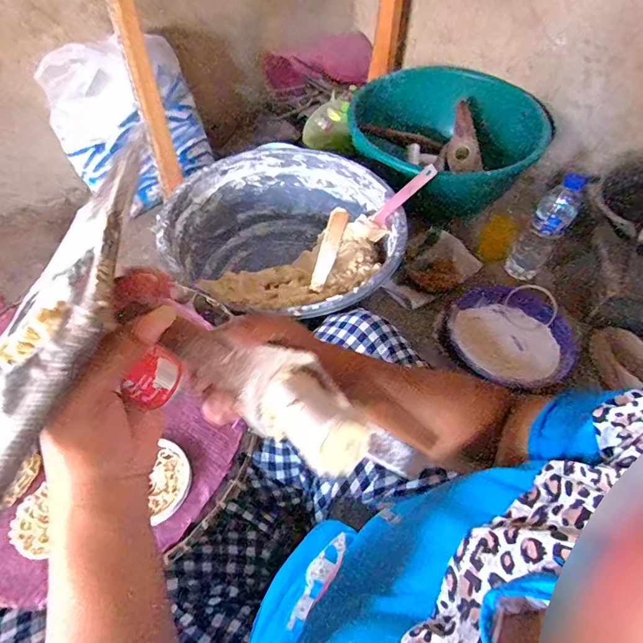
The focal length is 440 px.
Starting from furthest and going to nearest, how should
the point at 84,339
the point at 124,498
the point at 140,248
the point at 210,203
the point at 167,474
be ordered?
the point at 140,248 > the point at 210,203 > the point at 167,474 > the point at 124,498 > the point at 84,339

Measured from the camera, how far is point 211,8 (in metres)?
0.993

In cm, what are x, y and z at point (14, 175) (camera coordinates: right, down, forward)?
(-63.8, -30.3, 91.2)

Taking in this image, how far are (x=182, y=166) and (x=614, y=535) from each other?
1.030m

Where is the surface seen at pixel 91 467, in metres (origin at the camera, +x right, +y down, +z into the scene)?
(-0.111, 0.070, 0.211)

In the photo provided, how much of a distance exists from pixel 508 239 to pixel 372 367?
0.654m

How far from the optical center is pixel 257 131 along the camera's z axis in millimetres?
1174

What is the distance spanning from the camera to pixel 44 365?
18.0 cm

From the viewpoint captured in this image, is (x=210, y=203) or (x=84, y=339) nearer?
(x=84, y=339)

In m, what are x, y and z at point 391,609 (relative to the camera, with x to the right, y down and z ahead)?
(0.043, 0.179, 0.273)

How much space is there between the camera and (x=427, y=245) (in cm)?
92.3

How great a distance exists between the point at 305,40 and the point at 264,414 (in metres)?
1.267

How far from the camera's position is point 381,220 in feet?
2.517

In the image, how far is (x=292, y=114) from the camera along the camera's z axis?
1187 millimetres

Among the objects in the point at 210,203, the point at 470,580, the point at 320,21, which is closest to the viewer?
the point at 470,580

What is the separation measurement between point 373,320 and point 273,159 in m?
0.472

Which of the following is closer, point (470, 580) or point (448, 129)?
point (470, 580)

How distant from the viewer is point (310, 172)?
89.0cm

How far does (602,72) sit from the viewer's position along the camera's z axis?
895 mm

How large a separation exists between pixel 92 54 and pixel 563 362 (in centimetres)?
99.7

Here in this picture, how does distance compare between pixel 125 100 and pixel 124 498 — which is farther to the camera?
pixel 125 100

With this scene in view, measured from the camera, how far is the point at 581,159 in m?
1.038

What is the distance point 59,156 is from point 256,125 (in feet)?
1.570
